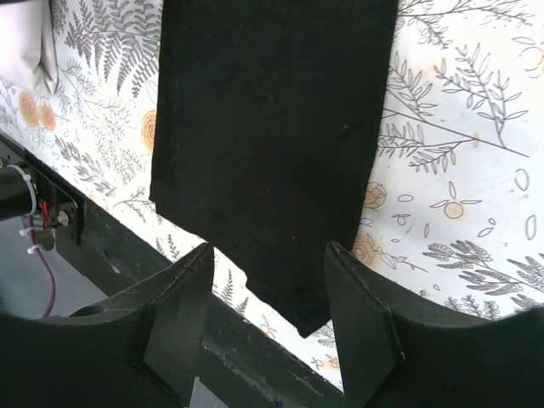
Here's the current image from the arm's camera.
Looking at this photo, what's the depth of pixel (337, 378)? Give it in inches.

The depth is 10.1 inches.

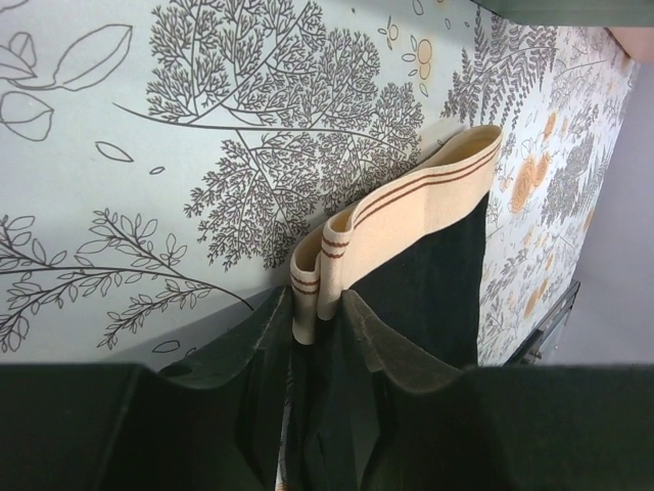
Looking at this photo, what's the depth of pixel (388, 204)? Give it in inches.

The depth is 6.2 inches.

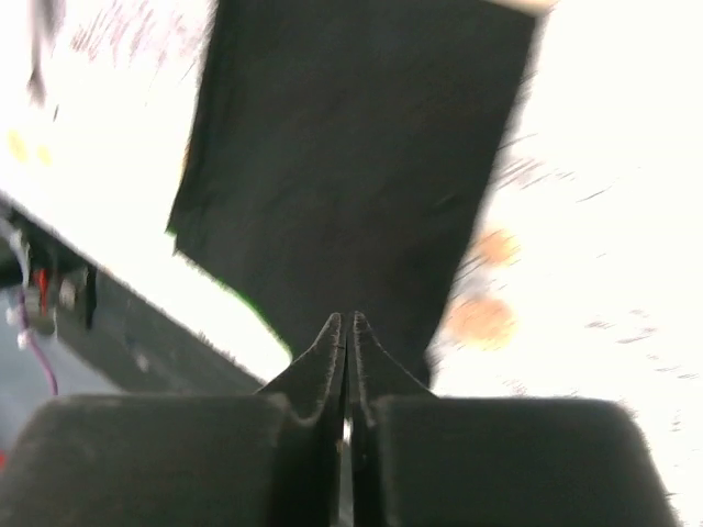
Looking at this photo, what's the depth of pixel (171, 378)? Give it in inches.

The depth is 13.5 inches.

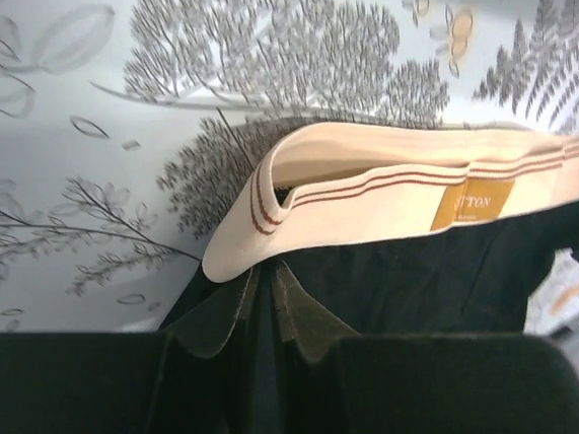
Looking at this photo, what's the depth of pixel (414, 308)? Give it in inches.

The depth is 9.3 inches.

